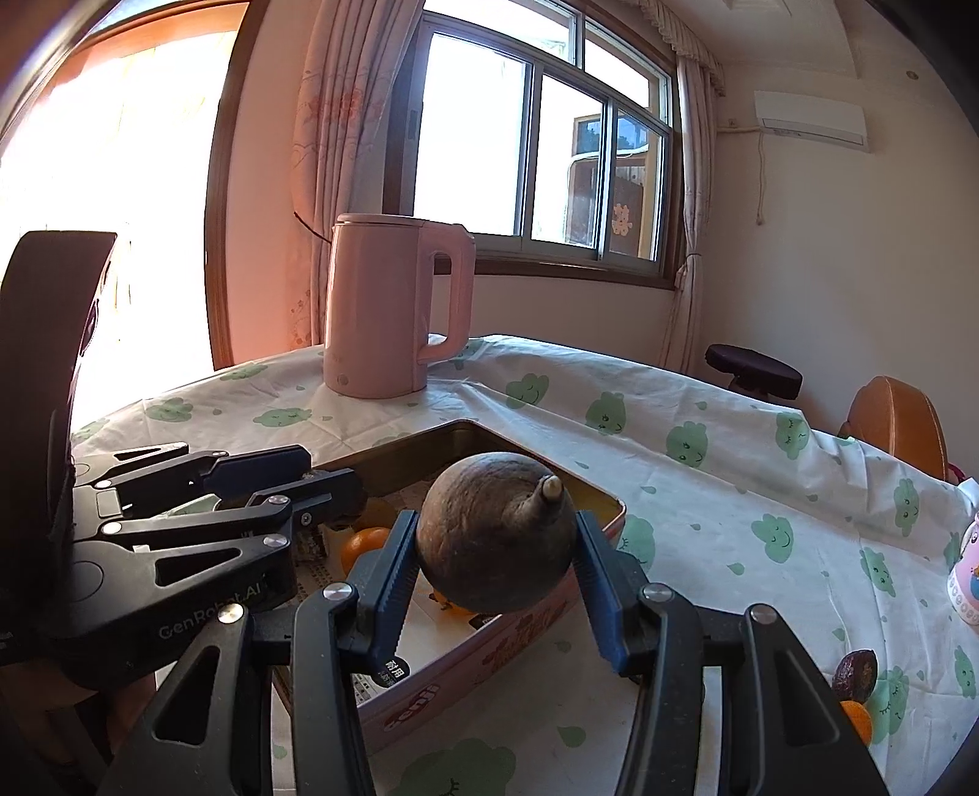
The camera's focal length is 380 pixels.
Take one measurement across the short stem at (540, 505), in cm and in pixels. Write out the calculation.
Actual span ≈ 1.5 cm
Edge pixels: (520, 527), (561, 483)
Span in pixels = √((561 − 520)² + (527 − 483)²) = 60 px
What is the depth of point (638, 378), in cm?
39.8
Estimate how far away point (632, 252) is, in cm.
193.4
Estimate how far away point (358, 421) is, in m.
0.374
